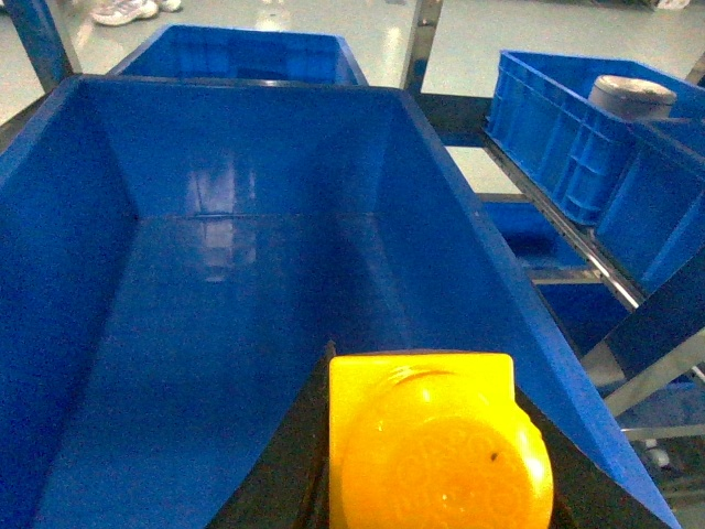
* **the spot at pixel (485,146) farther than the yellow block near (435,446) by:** 86 cm
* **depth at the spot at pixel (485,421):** 6 cm
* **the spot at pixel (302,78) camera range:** 81 cm
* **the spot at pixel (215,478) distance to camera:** 34 cm
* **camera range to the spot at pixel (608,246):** 63 cm
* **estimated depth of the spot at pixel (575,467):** 7 cm
